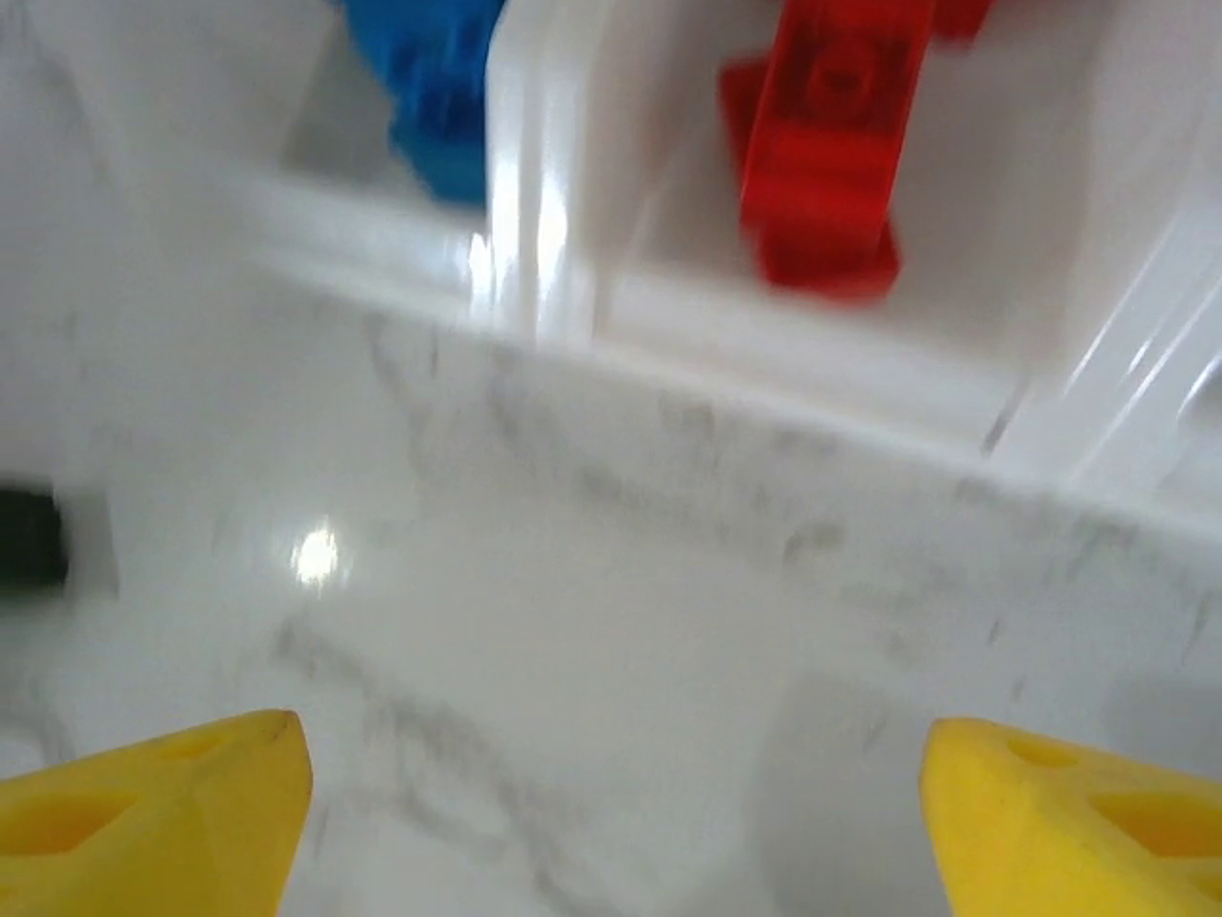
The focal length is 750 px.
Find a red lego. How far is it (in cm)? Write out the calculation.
Pixel: (846, 58)
Endpoints: (763, 93), (904, 128)
Size in pixels = √((904 - 763)² + (128 - 93)²) = 145 px
Actual size ≈ 3.1 cm
Distance from the camera = focal length × actual size / size in pixels = 750 × 3.1 / 145 = 16.0 cm
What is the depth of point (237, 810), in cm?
7.8
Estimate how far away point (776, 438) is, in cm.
19.9
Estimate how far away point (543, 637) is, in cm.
20.0
